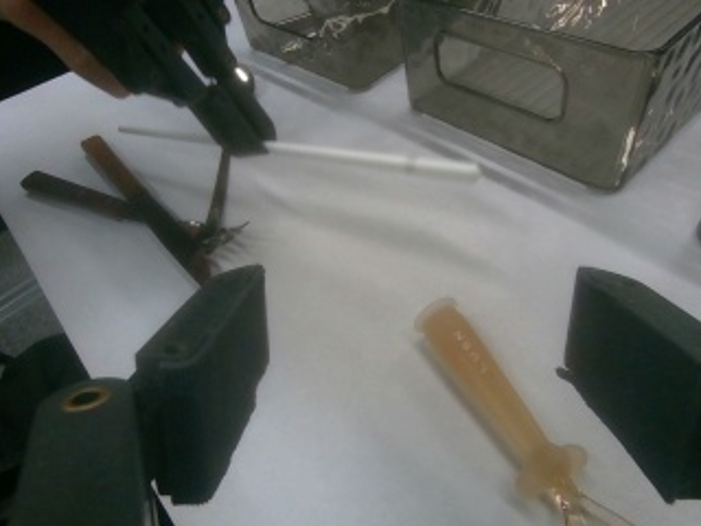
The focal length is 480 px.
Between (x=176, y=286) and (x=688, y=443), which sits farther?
(x=176, y=286)

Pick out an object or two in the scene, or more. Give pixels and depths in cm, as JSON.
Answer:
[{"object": "amber plastic utensil handle", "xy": [491, 399], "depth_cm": 17.6}]

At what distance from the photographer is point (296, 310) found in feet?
0.760

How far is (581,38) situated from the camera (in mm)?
198

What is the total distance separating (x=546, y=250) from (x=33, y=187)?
33.7 cm

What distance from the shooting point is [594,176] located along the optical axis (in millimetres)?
238

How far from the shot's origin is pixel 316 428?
0.627 ft

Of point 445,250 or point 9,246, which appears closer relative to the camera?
point 445,250

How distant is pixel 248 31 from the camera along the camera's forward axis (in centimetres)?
41.4

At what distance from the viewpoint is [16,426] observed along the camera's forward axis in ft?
0.972

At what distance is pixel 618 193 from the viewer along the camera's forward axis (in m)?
0.240

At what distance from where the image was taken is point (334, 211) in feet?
0.892

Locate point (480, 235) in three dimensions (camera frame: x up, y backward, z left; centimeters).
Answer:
(1.4, -24.0, -6.7)

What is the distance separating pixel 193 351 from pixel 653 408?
0.072m

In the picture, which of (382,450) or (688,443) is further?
(382,450)

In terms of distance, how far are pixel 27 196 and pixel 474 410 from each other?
33.3cm

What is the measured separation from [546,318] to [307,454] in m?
0.114

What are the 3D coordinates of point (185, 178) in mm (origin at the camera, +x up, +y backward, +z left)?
(56, -320, 109)
